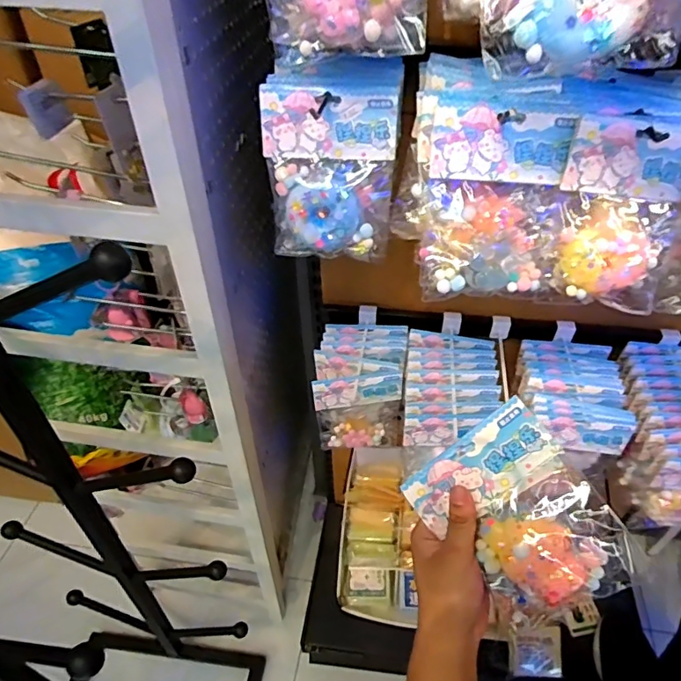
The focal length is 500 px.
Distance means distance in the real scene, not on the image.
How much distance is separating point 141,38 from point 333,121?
0.177 metres

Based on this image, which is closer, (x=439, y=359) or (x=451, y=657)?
(x=451, y=657)

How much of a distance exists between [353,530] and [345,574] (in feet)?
0.308

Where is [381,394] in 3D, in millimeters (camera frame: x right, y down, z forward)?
(59, 81, 713)

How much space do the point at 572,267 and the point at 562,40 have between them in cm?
19.3

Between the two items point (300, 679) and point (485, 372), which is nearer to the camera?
point (485, 372)

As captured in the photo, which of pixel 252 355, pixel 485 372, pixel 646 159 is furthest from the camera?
pixel 252 355

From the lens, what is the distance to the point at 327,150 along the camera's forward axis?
51.6 cm

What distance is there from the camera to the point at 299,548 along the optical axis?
1143mm

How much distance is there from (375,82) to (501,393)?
0.392 meters

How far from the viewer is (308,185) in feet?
1.717

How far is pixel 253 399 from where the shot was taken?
31.76 inches

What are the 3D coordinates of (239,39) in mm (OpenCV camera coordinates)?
(-118, -349, 657)

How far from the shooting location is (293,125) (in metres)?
0.511

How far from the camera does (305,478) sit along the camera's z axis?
124.1 centimetres

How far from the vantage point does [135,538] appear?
1.063m

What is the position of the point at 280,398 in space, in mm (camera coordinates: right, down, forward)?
(-120, 121, 1007)

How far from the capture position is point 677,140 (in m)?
0.451

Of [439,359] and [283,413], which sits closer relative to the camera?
[439,359]

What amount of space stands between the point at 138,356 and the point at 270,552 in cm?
44.8

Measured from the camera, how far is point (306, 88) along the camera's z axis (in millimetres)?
504

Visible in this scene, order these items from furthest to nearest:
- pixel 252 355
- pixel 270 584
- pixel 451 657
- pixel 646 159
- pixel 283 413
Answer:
1. pixel 283 413
2. pixel 270 584
3. pixel 252 355
4. pixel 646 159
5. pixel 451 657

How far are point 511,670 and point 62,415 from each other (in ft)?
3.300
